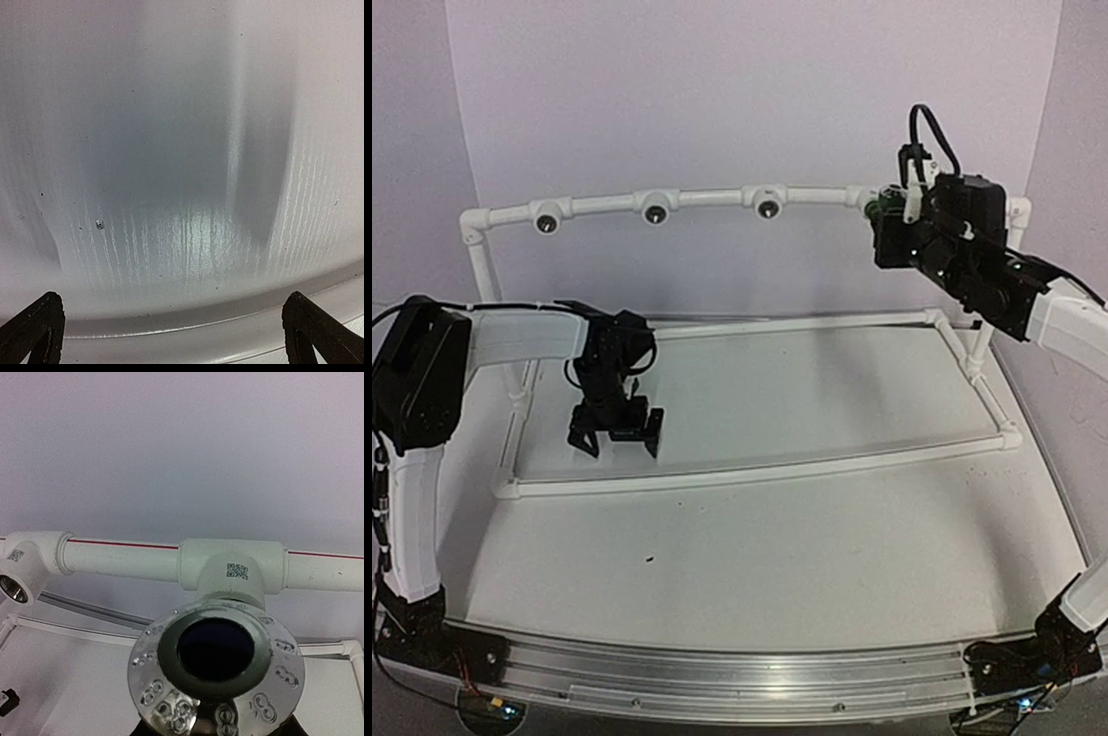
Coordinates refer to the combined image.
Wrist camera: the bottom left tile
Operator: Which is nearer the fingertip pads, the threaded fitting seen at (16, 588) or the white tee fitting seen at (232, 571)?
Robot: The white tee fitting.
